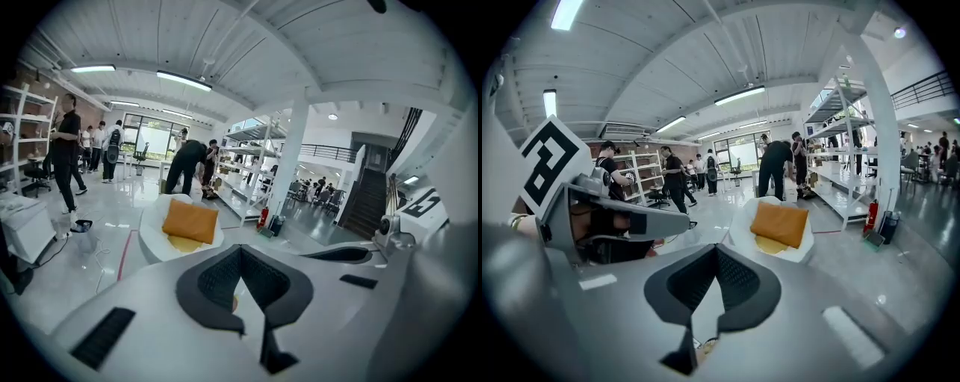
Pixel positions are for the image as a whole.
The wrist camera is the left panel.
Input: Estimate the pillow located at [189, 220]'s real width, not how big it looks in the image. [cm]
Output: About 35.0 cm.
